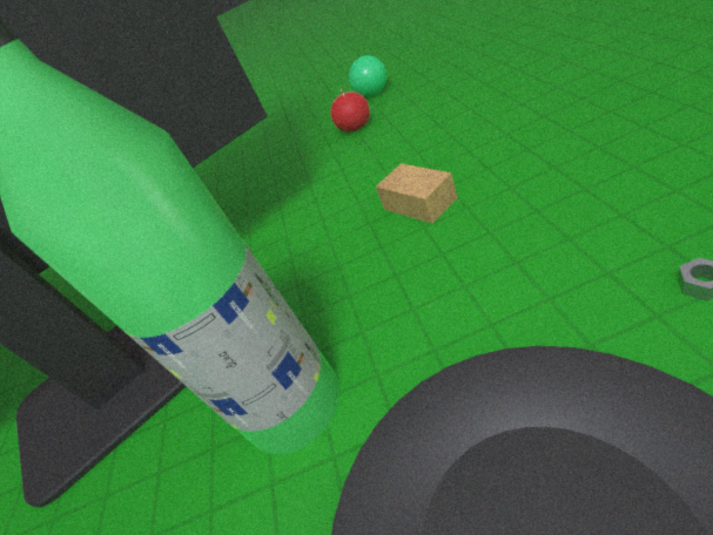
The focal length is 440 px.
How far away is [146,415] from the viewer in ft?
1.34

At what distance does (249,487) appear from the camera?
327 mm

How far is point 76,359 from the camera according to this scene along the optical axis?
403 millimetres

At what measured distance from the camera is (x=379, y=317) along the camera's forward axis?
1.316 ft

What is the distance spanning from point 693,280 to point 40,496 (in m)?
0.55

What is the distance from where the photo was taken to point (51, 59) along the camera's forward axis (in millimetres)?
337

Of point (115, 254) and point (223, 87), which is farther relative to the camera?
point (223, 87)

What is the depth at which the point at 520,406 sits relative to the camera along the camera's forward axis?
0.29m

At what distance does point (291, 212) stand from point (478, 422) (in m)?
0.39

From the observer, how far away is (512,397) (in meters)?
0.29

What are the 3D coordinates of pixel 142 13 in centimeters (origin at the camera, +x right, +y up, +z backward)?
(-18.1, 21.5, -36.3)

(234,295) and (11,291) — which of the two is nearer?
(234,295)

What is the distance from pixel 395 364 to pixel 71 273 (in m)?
0.24

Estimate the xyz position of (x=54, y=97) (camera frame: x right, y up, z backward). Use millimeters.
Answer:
(-129, 72, -183)

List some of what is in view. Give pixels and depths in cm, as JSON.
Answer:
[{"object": "ball", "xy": [368, 76], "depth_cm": 73.2}, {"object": "box", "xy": [417, 192], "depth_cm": 45.8}, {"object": "bottle", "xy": [146, 243], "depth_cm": 20.6}, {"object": "nut", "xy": [705, 272], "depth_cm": 31.5}]

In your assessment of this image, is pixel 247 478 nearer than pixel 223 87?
Yes

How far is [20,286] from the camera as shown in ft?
1.16

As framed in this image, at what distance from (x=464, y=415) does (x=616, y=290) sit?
15.6 centimetres
